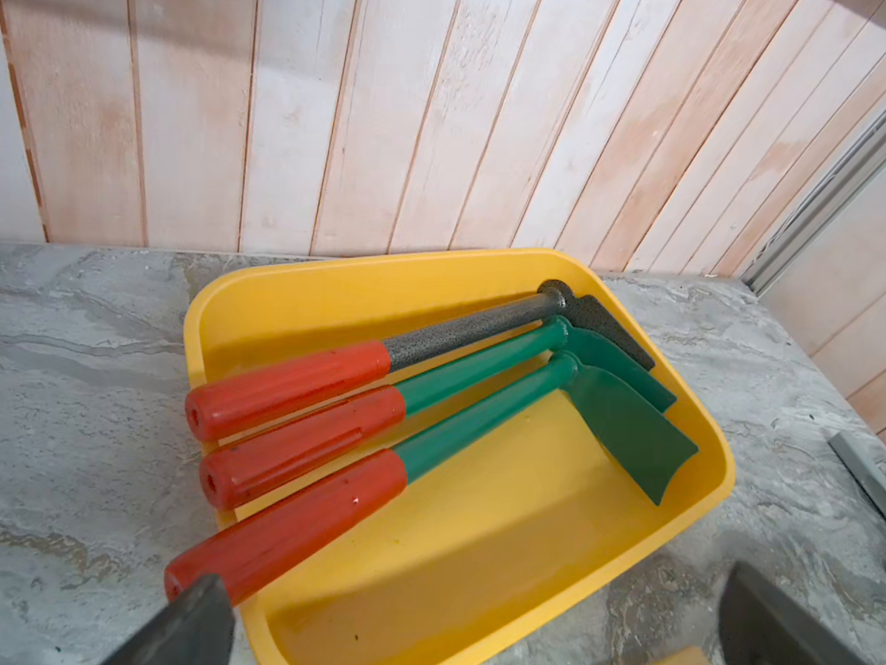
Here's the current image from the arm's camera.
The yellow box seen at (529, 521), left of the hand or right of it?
My answer: right.

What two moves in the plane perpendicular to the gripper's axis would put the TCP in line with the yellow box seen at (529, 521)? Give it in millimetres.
Go 39 millimetres right and 200 millimetres down.

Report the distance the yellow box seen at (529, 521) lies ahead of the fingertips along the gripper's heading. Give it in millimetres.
188 millimetres ahead.

